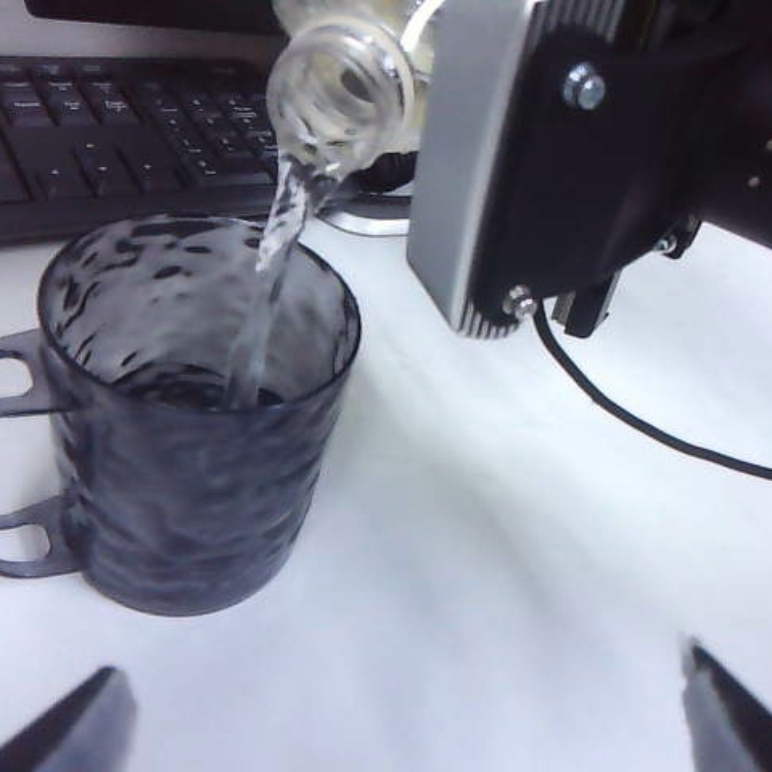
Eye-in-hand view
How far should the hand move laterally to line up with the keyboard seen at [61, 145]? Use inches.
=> 6.9 in left
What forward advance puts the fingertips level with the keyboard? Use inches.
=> 10.6 in
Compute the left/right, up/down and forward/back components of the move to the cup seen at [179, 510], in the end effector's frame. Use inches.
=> 2.4 in left, 1.2 in down, 2.8 in forward
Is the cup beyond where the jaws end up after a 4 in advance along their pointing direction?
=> No
